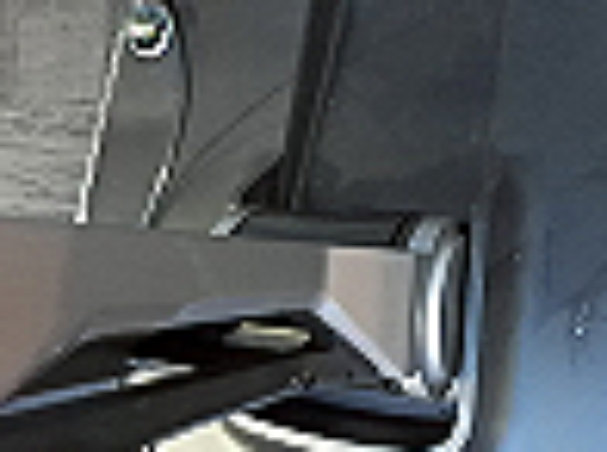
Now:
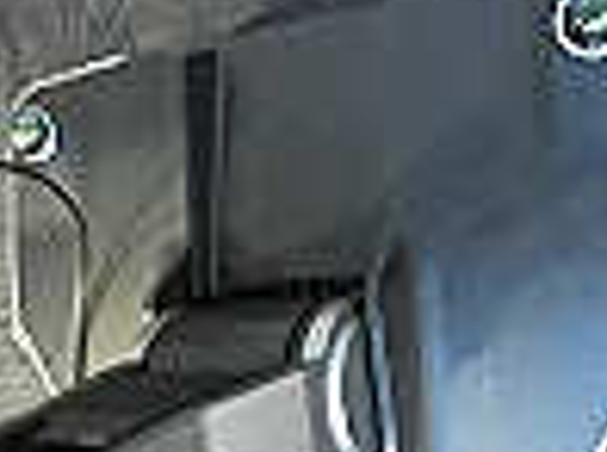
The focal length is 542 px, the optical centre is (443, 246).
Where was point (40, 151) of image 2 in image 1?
[153, 47]
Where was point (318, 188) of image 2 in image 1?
[424, 124]
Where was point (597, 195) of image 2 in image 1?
out of view
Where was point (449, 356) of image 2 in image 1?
[543, 301]
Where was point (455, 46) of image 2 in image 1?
out of view
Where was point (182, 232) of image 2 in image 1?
[278, 143]
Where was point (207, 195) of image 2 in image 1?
[308, 115]
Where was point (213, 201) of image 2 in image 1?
[313, 122]
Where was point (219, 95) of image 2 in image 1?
[338, 26]
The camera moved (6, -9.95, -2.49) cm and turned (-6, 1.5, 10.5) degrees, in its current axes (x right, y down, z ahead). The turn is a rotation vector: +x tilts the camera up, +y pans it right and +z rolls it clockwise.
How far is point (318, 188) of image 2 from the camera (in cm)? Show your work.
In image 1: (424, 124)
Lens distortion: small
With the camera's turn undone = (424, 124) rotated by (6, -1.5, -10.5) degrees = (381, 70)
Disparity in y = 70 − 188 = -118 px
Pixels from centre = 70 − 246 = -176 px
Depth = (focal length × move down − pixels from centre × move ahead) ÷ disparity = (542 × (-9.95) − (-176) × (-2.49)) ÷ (-118) = (-5392.9 − 438.24) ÷ (-118) = -5831.14 ÷ (-118) = 49.4 cm
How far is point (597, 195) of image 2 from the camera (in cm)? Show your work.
In image 1: out of view, so can't triangulate
Depth by eye ≈ 39.1 cm
